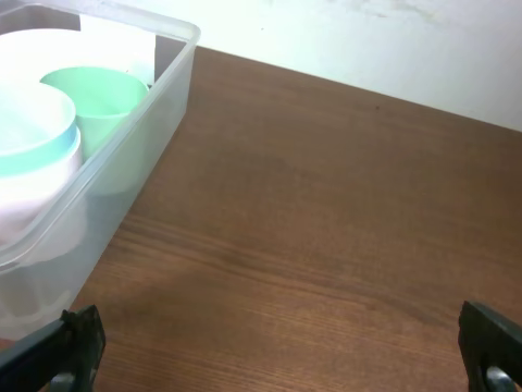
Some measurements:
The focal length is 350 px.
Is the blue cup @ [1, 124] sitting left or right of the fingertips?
Left
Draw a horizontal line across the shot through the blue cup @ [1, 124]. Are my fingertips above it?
No
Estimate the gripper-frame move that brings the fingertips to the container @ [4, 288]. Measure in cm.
Left by 12.2 cm, then down by 3.3 cm, then forward by 5.4 cm
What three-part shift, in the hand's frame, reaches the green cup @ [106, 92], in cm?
Left by 13.7 cm, then up by 2.9 cm, then forward by 22.1 cm
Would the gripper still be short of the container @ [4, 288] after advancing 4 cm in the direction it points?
Yes
